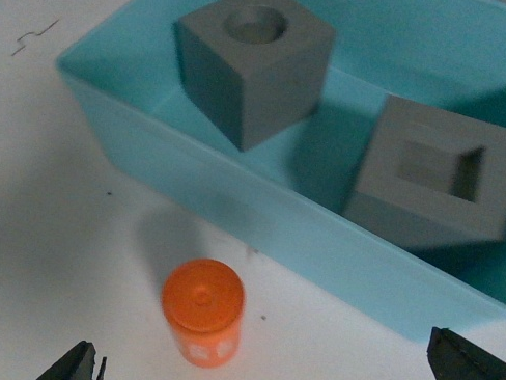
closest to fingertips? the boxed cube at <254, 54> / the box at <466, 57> That would be the boxed cube.
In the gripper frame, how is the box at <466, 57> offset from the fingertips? It's 0.201 m right, 0.040 m up and 0.298 m forward in the gripper's frame.
